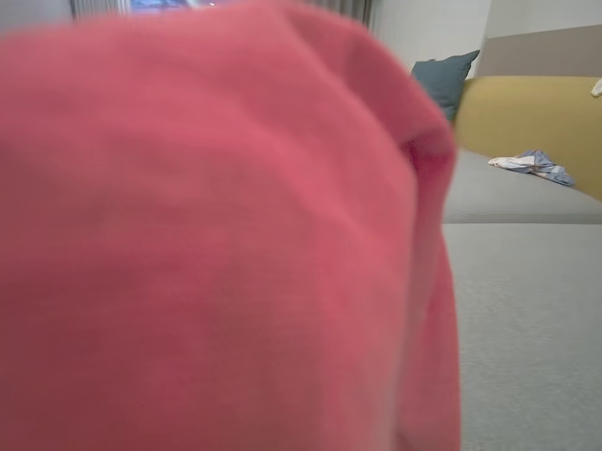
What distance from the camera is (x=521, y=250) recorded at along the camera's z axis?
0.497m

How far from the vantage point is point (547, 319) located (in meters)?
0.336

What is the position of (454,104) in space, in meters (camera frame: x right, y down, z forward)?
(0.761, -0.600, 1.579)

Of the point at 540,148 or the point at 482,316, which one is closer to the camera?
the point at 482,316

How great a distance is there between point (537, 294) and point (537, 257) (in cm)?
12.8

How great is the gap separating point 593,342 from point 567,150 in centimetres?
102.0

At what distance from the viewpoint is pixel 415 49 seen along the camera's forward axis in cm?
256.8

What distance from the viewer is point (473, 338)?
307mm

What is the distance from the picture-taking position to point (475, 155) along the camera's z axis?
3.959 ft

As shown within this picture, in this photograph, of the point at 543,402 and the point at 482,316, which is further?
the point at 482,316

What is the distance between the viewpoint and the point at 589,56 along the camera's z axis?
120.5 centimetres

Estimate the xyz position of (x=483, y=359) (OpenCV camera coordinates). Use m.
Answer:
(0.164, 0.120, 0.286)

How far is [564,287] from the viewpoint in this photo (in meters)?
0.399

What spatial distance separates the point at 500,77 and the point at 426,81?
0.357 meters

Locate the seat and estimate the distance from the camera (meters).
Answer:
(562,313), 0.348 meters

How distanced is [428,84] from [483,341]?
1.650 metres

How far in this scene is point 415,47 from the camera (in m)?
2.568
